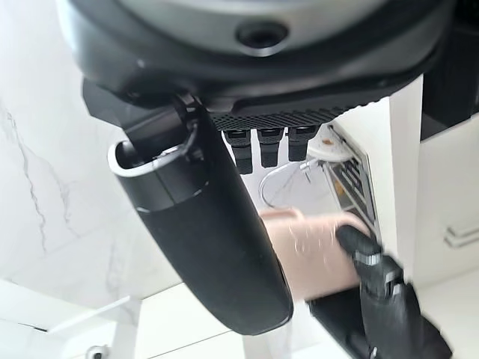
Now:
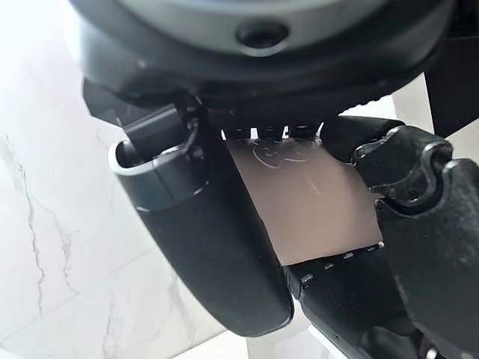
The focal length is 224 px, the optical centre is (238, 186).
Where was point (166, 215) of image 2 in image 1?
on the gripper
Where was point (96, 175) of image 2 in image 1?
[89, 128]
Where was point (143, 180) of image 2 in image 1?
on the gripper
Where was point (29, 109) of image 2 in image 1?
[11, 50]
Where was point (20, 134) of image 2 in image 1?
[4, 79]
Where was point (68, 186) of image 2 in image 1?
[61, 138]
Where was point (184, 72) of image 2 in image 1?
on the gripper
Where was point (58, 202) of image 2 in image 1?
[52, 153]
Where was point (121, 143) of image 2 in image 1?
on the gripper
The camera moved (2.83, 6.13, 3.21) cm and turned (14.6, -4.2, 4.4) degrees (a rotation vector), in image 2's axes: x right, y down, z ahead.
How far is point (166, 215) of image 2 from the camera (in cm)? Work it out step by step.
Same point in image 1: it moves with the camera, so can't triangulate
Depth by eye ≈ 6.2 cm
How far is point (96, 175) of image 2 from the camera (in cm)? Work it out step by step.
Same point in image 1: (89, 128)
Lens distortion: small
With the camera's turn undone = (89, 128) rotated by (-14.6, 4.2, -4.4) degrees = (113, 198)
Shift in y = 198 − 175 = 23 px
Pixels from centre = 198 − 186 = 12 px
Depth = (focal length × move down − pixels from centre × move ahead) / shift = (224 × 6.13 − 12 × 3.21) / 23 = (1373.12 − 38.52) / 23 = 1334.6 / 23 = 58.0 cm
